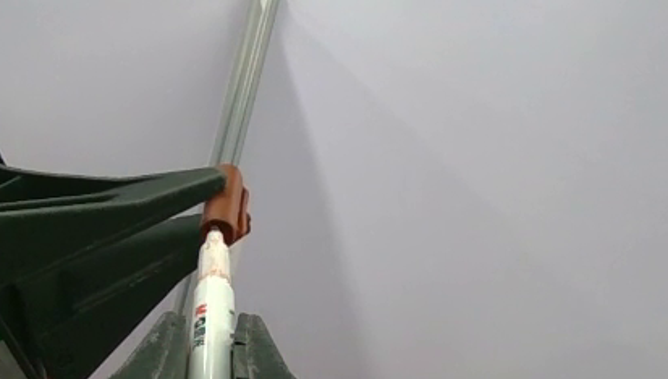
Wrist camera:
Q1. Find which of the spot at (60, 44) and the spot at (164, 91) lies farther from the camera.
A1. the spot at (164, 91)

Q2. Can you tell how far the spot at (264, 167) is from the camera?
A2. approx. 1047 mm

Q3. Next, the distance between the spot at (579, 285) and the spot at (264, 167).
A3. approx. 472 mm

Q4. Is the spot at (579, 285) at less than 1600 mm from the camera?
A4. yep

